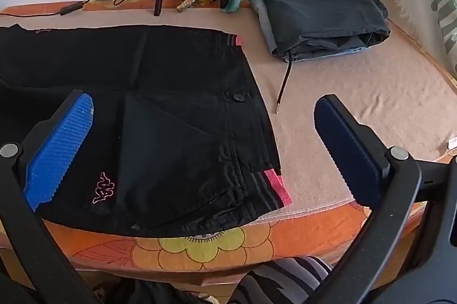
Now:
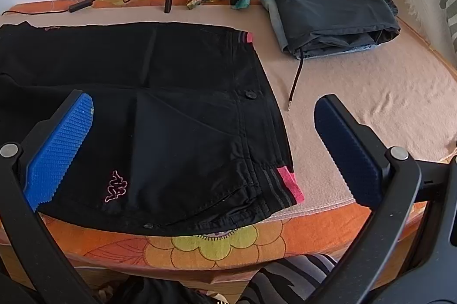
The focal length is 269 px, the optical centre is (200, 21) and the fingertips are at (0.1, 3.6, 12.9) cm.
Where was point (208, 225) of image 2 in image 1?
[195, 226]
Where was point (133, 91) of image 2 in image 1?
[122, 93]
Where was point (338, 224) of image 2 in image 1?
[327, 227]
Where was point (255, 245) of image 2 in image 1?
[242, 247]
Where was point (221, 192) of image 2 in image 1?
[208, 194]
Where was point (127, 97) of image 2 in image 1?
[116, 99]
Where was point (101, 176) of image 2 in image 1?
[91, 177]
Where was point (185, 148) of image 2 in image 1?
[173, 150]
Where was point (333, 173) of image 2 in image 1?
[323, 175]
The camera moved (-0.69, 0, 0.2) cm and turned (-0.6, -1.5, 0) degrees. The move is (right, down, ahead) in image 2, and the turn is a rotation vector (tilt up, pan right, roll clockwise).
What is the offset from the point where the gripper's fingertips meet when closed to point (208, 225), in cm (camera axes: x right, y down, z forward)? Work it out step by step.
Match in image 1: (195, 226)
Lens distortion: too large to triangulate
Depth: about 20.3 cm
Right of the camera: about 0.7 cm
Down from the camera: about 19.6 cm
From the fingertips = (right, down, depth) - fingertips = (0.7, 19.6, 20.3) - (0.1, 3.6, 12.9) = (0.6, 16.0, 7.4) cm
If I closed now, would that point be between the fingertips? no
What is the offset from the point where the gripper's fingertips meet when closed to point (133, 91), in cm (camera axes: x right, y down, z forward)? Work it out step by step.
Match in image 1: (122, 93)
Lens distortion: small
With the camera's turn undone = (122, 93) rotated by (0.6, 1.5, 0) degrees = (130, 89)
Shift in x = 130 - 133 = -3 px, too small to triangulate
Depth: about 36.9 cm
Right of the camera: about -9.6 cm
Down from the camera: about 10.1 cm
From the fingertips = (right, down, depth) - fingertips = (-9.6, 10.1, 36.9) - (0.1, 3.6, 12.9) = (-9.7, 6.5, 24.0) cm
If I closed now, would that point be between the fingertips? no
